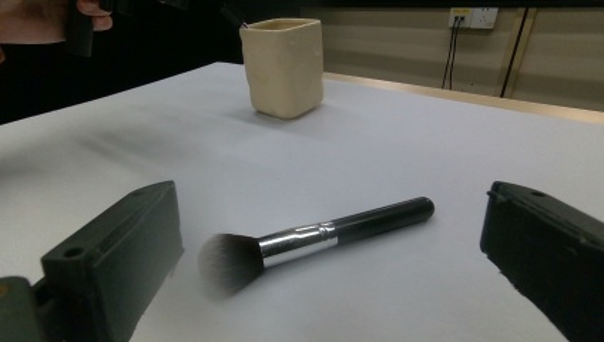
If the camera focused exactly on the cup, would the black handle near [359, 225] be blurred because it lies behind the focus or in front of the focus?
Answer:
In front of the focus.
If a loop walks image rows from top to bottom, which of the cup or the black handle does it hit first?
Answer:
The cup.
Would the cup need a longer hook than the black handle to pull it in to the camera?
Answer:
Yes.
